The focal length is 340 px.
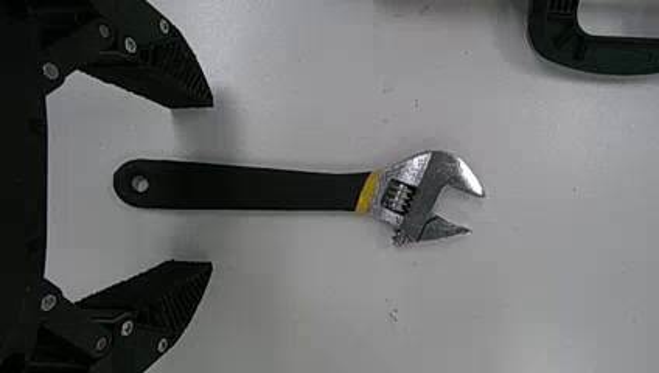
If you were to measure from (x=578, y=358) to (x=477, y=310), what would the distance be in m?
0.07

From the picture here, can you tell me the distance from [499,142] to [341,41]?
10.8 centimetres

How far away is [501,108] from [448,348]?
14.1cm

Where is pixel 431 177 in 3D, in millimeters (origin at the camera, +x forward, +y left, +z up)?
(177, -53, 4)

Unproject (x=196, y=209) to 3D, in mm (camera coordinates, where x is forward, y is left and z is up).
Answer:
(176, 69, -13)

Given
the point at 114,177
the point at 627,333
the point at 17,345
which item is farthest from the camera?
the point at 627,333

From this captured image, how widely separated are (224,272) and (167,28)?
121 mm

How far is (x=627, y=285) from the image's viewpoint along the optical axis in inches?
7.70

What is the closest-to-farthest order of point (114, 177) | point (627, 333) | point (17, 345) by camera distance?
point (17, 345) → point (114, 177) → point (627, 333)

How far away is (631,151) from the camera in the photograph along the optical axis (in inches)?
7.81

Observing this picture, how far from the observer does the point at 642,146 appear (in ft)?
0.65

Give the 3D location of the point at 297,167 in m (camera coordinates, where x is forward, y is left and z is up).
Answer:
(0.186, 0.018, 0.010)

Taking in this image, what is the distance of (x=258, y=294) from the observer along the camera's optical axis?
0.18 meters

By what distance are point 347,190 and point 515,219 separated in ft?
0.33

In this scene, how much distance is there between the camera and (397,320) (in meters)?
0.19

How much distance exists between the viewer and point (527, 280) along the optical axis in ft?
0.63

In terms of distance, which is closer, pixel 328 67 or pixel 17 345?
pixel 17 345

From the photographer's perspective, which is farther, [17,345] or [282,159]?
[282,159]

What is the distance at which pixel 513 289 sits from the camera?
0.628 ft

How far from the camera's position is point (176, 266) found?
16.5cm

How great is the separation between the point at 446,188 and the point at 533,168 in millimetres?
54

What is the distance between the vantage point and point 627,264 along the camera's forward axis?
19.6 cm
